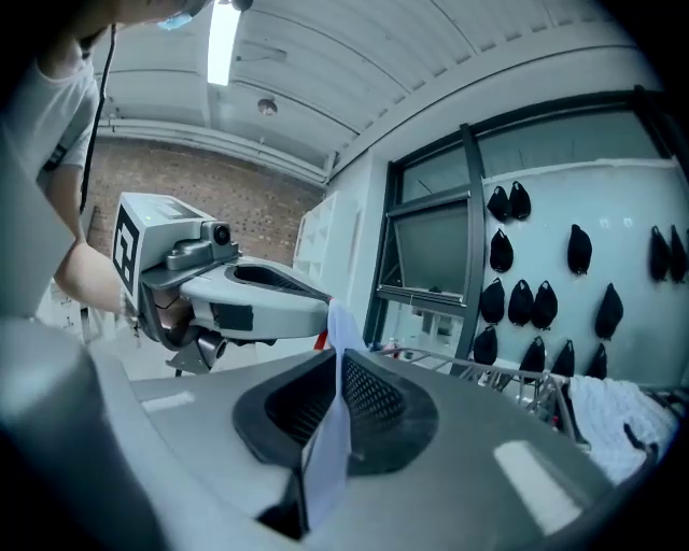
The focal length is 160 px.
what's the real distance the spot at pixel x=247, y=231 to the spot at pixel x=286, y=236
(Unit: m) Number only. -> 0.55
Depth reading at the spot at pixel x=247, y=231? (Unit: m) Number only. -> 1.95
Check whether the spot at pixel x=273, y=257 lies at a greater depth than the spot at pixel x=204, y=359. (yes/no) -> yes
